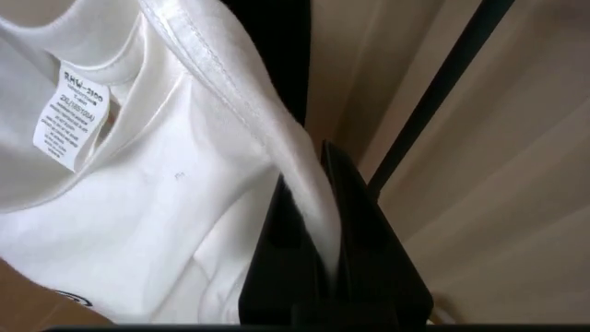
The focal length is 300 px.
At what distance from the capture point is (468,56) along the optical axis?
0.797 feet

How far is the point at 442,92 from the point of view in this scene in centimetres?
27.4

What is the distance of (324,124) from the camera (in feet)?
2.405

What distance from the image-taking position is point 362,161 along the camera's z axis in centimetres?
75.5

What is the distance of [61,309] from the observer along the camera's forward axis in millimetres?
931
